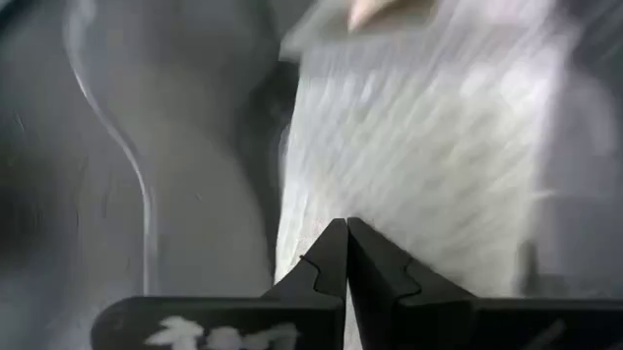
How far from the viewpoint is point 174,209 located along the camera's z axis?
0.636 feet

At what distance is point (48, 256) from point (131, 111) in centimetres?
11.3

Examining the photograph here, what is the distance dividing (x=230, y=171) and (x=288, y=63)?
0.238 ft

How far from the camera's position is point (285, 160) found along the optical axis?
0.176 meters

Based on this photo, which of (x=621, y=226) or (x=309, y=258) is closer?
(x=309, y=258)

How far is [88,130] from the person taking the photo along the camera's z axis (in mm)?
222

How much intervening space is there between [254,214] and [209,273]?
0.043 meters

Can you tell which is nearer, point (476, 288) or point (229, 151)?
point (476, 288)

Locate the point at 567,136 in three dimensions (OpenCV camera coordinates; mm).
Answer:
(114, -17, 140)

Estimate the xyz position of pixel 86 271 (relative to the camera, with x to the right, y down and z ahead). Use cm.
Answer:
(-14.6, 6.3, 20.4)

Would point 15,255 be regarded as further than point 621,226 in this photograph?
Yes

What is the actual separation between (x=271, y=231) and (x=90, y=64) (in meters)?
0.188

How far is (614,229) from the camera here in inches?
5.17

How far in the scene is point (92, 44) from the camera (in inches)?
9.19

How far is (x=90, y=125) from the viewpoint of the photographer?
222 mm

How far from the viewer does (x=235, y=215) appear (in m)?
0.182

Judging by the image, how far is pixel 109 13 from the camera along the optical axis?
0.233 metres
